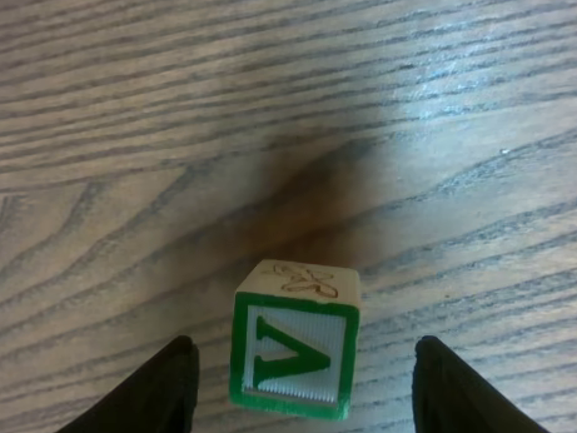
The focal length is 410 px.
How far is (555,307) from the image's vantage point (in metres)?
0.11

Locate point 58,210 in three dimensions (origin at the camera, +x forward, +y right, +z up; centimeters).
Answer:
(13.3, -7.5, 0.2)

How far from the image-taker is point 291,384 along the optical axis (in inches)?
3.77

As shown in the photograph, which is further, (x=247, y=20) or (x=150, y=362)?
(x=247, y=20)

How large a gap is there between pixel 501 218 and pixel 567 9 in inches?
2.21

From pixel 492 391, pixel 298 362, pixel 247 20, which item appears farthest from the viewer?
pixel 247 20

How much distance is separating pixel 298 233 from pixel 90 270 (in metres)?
0.07

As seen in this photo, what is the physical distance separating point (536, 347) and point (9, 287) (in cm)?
16.9

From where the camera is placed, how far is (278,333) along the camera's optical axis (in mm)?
94

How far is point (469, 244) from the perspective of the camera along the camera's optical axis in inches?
4.48

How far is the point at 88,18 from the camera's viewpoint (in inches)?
4.82

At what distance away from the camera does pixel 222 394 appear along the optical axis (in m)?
0.13

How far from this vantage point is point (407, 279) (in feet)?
0.39

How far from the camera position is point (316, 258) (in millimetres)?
122

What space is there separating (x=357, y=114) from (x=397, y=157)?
1.6 centimetres

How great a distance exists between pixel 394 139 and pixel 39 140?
0.11 meters

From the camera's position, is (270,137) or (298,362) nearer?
(298,362)

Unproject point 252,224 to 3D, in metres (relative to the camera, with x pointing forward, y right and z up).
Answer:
(0.123, -0.011, -0.002)

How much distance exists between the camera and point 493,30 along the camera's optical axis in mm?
105

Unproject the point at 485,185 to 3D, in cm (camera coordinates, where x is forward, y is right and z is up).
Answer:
(11.1, 5.4, 0.8)

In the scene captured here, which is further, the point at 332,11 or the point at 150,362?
the point at 332,11

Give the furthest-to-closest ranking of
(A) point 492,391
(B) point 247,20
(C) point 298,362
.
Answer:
(B) point 247,20 > (C) point 298,362 > (A) point 492,391
